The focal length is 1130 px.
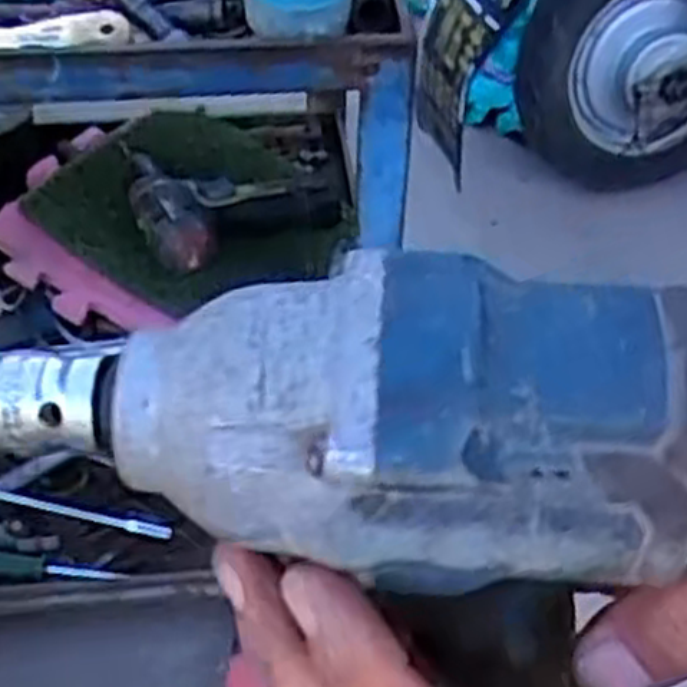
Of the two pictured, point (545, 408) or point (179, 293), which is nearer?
point (545, 408)

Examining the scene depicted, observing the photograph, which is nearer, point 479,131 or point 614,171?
point 614,171

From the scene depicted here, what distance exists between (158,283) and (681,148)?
94.0cm

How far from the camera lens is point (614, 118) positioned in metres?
1.582

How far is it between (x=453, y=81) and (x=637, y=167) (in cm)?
31.1

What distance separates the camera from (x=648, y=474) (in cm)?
19.9

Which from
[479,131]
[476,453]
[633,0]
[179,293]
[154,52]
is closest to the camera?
[476,453]

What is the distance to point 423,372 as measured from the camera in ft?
0.660

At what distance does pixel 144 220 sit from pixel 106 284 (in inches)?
2.53

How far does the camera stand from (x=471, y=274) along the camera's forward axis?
220 millimetres

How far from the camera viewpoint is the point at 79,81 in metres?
0.722

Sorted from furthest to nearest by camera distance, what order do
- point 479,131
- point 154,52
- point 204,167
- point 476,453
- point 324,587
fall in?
point 479,131 > point 204,167 > point 154,52 > point 324,587 > point 476,453

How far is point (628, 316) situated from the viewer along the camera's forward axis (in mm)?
210

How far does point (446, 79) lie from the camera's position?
1513 mm

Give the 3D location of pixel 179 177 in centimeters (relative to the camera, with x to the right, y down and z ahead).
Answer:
(-14.8, -15.0, 101.6)

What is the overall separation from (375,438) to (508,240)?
60.46 inches

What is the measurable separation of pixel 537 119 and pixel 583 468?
1537 mm

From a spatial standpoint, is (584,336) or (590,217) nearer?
(584,336)

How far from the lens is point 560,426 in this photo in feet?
0.650

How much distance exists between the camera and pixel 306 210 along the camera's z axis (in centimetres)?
101.6

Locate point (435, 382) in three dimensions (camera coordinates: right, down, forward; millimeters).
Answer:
(16, 7, 200)

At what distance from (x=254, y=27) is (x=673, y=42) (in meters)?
0.965

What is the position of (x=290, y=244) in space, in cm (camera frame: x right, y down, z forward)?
(-4.8, -8.9, 101.1)
